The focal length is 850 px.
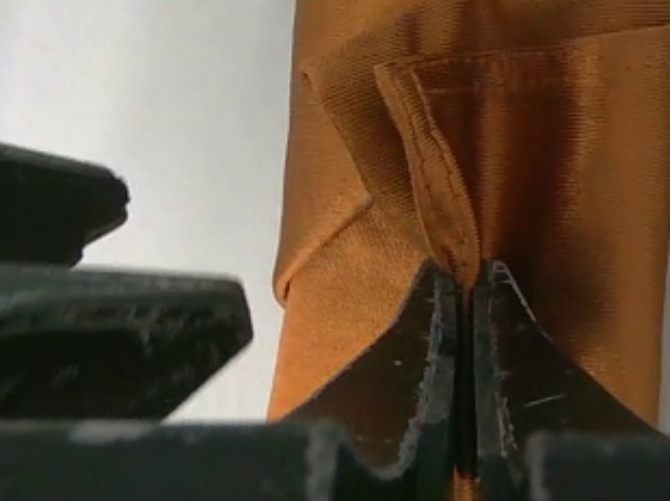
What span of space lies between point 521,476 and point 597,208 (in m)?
0.111

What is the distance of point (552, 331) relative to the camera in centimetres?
14.8

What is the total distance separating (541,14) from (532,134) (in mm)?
21

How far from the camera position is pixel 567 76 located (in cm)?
14.2

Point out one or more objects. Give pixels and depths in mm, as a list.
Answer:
- cloth (530, 113): 144 mm

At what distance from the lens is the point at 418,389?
90 millimetres

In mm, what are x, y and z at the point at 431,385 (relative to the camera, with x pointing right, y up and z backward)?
(10, -14, -92)

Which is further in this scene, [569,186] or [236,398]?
[236,398]

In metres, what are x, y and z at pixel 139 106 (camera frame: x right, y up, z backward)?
(-0.054, 0.041, -0.242)

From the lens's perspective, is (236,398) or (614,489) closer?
(614,489)

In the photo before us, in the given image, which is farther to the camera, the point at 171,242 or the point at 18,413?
the point at 171,242

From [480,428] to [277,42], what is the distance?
147 millimetres

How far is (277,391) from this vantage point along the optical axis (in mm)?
190

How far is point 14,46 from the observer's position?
10.87 inches

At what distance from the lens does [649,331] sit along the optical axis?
14.8 cm

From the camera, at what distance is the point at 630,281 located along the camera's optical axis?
0.145 meters

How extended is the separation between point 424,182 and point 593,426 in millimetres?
70

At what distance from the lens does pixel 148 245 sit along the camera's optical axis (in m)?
0.246
